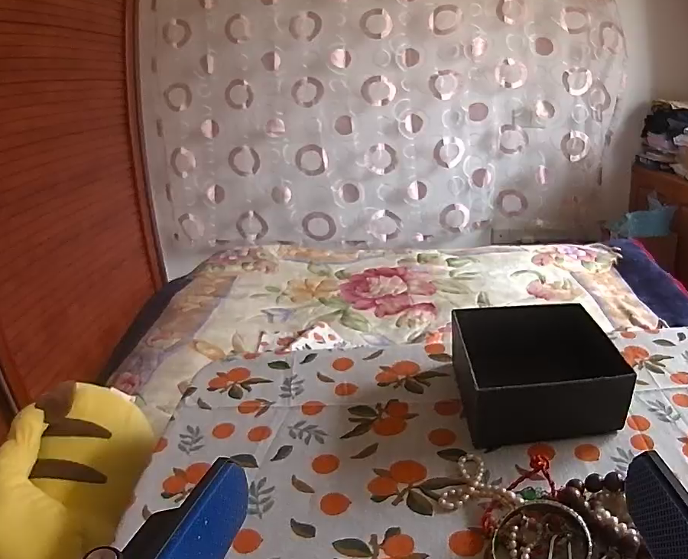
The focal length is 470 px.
Comparing how far the surface at (251, 220) and the surface at (595, 459) are from the camera, the nearer is the surface at (595, 459).
Comparing how far the surface at (585, 212) and the surface at (255, 257) are from the camera, the nearer is the surface at (255, 257).
Comparing how far the surface at (539, 242) and the surface at (378, 427) are from the camera, the nearer is the surface at (378, 427).
From the lens, the surface at (96, 269) is about 106 centimeters away.
The surface at (539, 242) and the surface at (585, 212) sit about 30 centimeters from each other.
Straight-line distance, the surface at (251, 220) to the surface at (96, 269): 128 centimeters.
